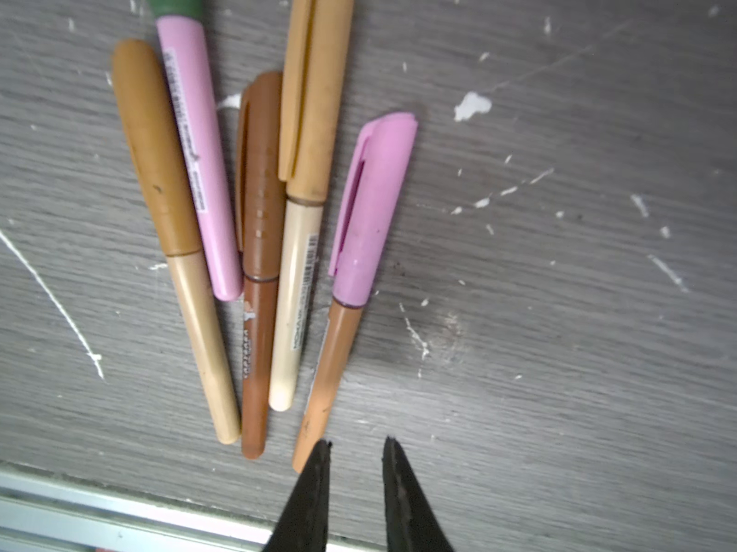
The spot at pixel (483, 66) has a depth from the camera of ten centimetres.
The spot at pixel (652, 411) has a depth from the camera of thirteen centimetres.
The spot at pixel (154, 338) has a depth from the camera of thirteen centimetres.
The spot at pixel (676, 350) has a depth from the camera of twelve centimetres.
